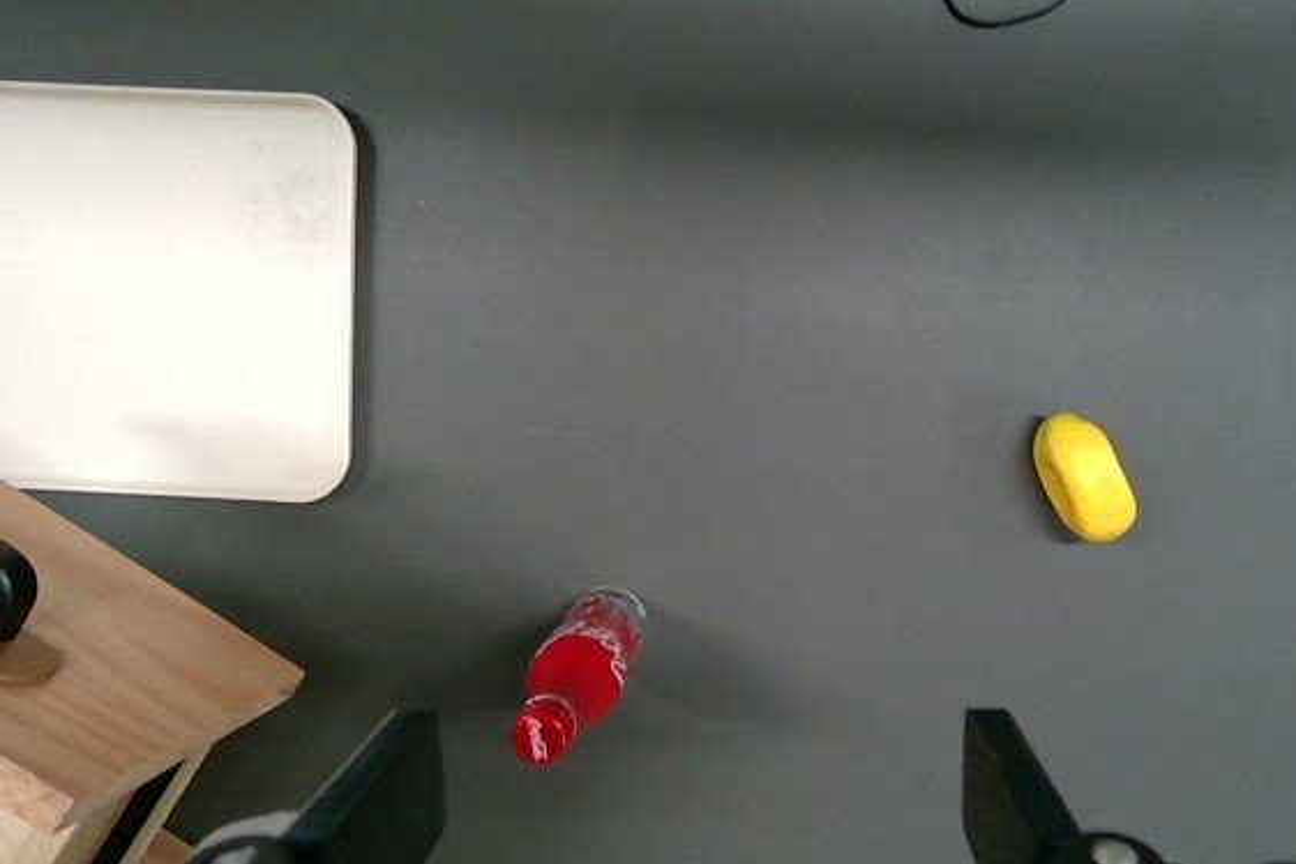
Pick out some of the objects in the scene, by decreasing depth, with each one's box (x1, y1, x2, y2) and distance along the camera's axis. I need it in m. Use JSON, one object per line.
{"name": "white tray", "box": [0, 83, 355, 502], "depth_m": 0.592}
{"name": "yellow lemon", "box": [1033, 412, 1137, 541], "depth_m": 0.543}
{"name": "red coca-cola bottle", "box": [512, 588, 646, 765], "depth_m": 0.467}

